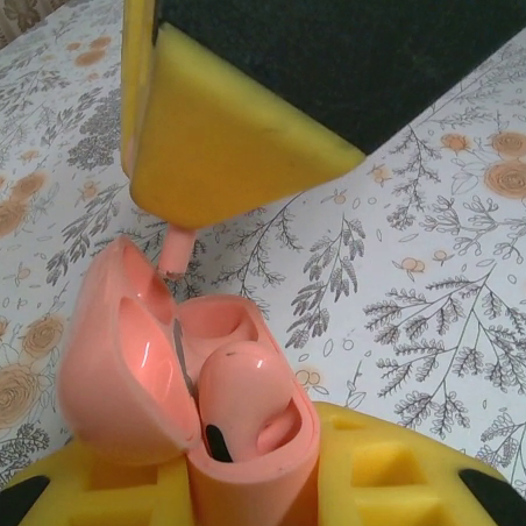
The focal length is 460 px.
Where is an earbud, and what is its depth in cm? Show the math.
Pixel: (246, 383)
Edges: (198, 402), (290, 402)
Size in the image = 290 - 198 = 92 px
True size ~ 1.4 cm
Distance from the camera = focal length * true size / size in the image = 460 * 1.4 / 92 = 7.0 cm
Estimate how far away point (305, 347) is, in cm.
25.7
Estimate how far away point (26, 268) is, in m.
0.338
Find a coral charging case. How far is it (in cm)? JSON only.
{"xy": [140, 346], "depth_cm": 7.1}
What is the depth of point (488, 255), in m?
0.276
